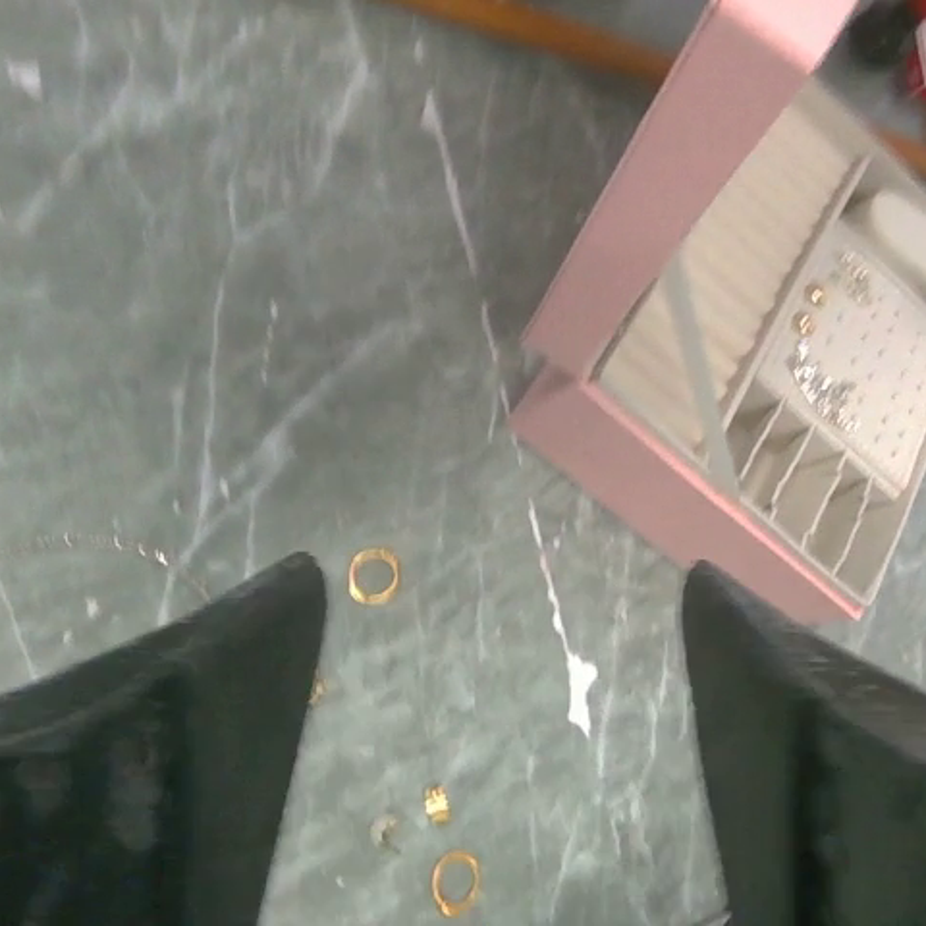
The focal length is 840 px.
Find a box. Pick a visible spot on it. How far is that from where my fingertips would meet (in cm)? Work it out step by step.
Where the fingertips would meet: pixel (500, 566), depth ≈ 14.9 cm
Box: pixel (761, 319), depth ≈ 39.6 cm
Ahead = object depth - fingertip depth = 39.6 - 14.9 = 24.7 cm
Right of the fingertips ≈ 11.4 cm
Down from the fingertips ≈ -8.8 cm
Straight-line distance = √(ahead² + right² + down²) = √(24.7² + 11.4² + (-8.8)²) = 28.6 cm
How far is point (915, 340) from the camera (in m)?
0.428
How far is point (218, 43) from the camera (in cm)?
38.1
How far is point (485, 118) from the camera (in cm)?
43.5
